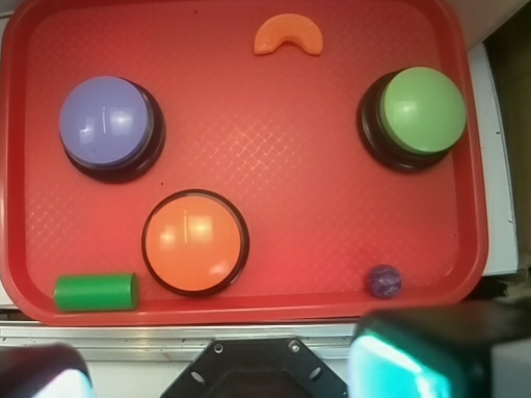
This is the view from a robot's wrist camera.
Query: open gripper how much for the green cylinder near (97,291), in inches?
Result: 1.1
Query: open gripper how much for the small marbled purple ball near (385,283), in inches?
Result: 1.1
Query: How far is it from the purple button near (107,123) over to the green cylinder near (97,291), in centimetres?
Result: 12.9
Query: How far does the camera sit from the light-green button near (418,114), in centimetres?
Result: 26.1
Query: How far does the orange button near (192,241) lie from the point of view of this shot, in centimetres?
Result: 25.6
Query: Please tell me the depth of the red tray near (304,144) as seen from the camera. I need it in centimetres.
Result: 29.3
